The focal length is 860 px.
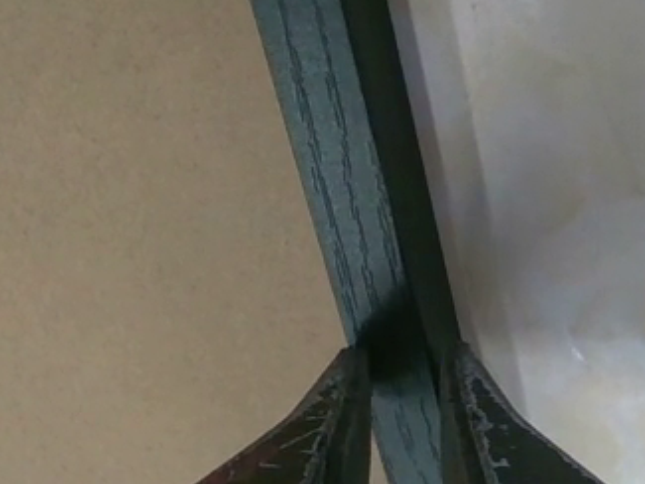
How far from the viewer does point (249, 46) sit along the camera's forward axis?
0.145 m

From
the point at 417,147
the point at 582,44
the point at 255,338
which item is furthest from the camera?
the point at 255,338

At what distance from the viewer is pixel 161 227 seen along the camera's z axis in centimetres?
17.5

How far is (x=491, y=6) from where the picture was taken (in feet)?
0.415

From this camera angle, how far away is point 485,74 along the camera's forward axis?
0.132m

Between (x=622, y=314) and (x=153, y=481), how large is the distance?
127mm

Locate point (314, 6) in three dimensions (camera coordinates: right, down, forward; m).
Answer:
(-0.001, -0.036, 0.132)

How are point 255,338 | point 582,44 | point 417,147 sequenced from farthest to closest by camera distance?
point 255,338
point 417,147
point 582,44

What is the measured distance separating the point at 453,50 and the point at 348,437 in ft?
0.201

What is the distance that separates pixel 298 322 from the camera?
17.0 cm

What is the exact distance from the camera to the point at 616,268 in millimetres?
137

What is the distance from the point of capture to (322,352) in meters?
0.172

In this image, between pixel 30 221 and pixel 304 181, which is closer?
pixel 304 181

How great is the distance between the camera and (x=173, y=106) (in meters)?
0.159

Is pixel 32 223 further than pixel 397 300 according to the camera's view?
Yes

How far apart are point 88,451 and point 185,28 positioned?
118 mm

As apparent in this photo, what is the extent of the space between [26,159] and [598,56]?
0.116 metres

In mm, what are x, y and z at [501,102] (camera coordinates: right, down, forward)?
(28, -22, 133)

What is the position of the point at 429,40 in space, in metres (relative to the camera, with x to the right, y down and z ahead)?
(0.017, -0.031, 0.133)

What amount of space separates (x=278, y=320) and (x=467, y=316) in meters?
0.040

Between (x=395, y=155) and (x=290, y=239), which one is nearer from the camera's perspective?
(x=395, y=155)

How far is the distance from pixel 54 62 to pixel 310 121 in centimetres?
5.5

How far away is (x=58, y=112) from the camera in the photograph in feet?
0.563
